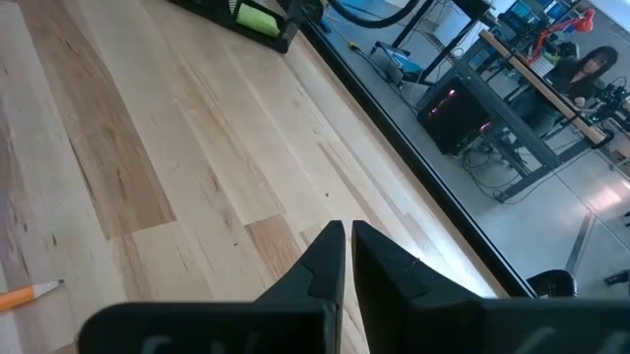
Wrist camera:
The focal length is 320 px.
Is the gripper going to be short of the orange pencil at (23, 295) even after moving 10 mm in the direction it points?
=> Yes.
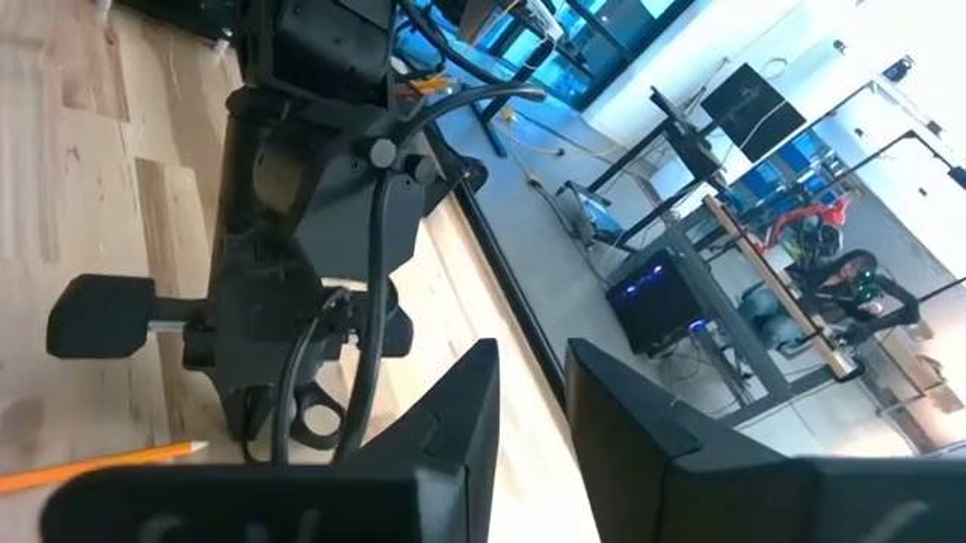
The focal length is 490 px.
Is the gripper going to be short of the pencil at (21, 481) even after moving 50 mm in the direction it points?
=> Yes.
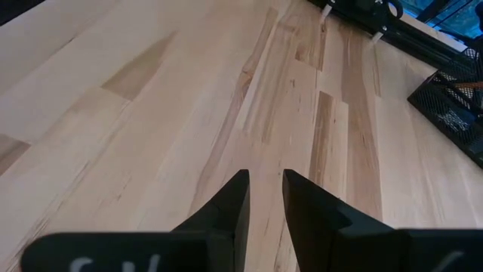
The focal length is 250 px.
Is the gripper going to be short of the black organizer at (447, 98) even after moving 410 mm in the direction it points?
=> No.
